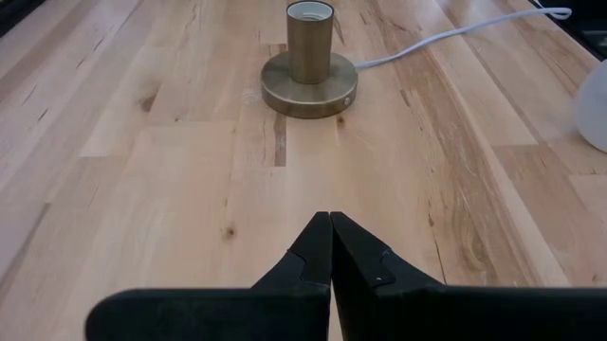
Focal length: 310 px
the spot at pixel (345, 304) observed depth (centimeters)	8
the spot at pixel (149, 24) compared to the spot at pixel (390, 241), nearer	spot at pixel (390, 241)
camera-nearest of the spot at pixel (22, 236) and the spot at pixel (375, 81)	spot at pixel (22, 236)
the spot at pixel (445, 257) z-depth (centimeters)	20
the spot at pixel (191, 212) camera range (centimeters)	23
